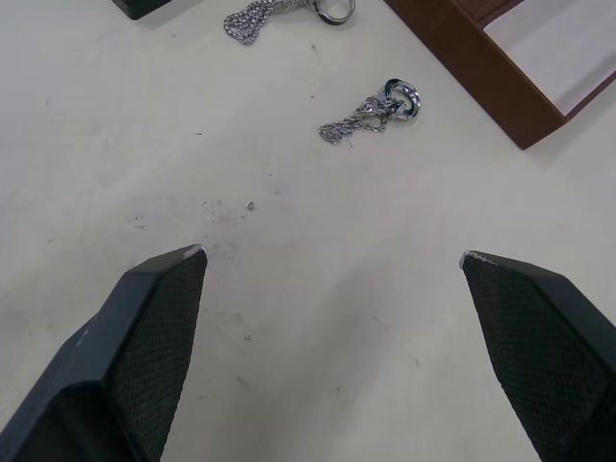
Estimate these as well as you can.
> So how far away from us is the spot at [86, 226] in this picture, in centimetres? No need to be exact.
14 centimetres
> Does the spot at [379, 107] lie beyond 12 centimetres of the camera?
yes
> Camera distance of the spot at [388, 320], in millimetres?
153 millimetres
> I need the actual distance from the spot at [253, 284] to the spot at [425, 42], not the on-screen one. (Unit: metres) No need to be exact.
0.16 metres
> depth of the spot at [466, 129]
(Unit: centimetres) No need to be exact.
19 centimetres
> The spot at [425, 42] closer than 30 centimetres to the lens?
yes
